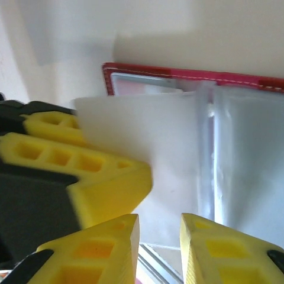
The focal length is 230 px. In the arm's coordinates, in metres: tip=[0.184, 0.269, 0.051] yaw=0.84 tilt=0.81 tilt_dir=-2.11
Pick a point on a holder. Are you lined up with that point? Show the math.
Holder: at (264, 80)
Going straight down, the gripper lands at: (202, 190)
Error right in the image ≈ 0.011 m
Error up in the image ≈ 0.054 m
Image right, in the arm's axes = (cos(yaw), sin(yaw)) = (cos(0.84), sin(0.84)) = (0.667, 0.745)
Image up, in the arm's axes = (-sin(yaw), cos(yaw)) = (-0.745, 0.667)
Move = error right × image right + error up × image up = 0.011 × (0.667, 0.745) + 0.054 × (-0.745, 0.667) = (-0.033, 0.044) m
New position = tip + move = (0.184, 0.269) + (-0.033, 0.044) = (0.151, 0.313) m
Length of the move = √((-0.033)² + 0.044²) = 0.055 m
Lined up (within 0.02 m)? 0.055 ≥ 0.02, so no
